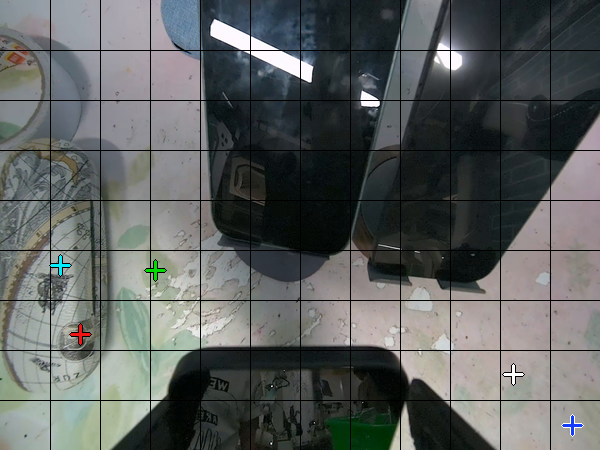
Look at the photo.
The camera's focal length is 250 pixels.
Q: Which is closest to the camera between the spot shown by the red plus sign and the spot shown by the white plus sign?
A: spot shown by the red plus sign
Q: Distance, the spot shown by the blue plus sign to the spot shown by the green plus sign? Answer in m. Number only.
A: 0.334
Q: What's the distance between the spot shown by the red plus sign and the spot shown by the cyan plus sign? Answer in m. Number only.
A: 0.042
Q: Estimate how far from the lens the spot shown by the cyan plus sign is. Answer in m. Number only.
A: 0.155
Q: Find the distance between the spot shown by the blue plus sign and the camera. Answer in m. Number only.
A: 0.179
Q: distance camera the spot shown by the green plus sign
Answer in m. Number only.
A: 0.191
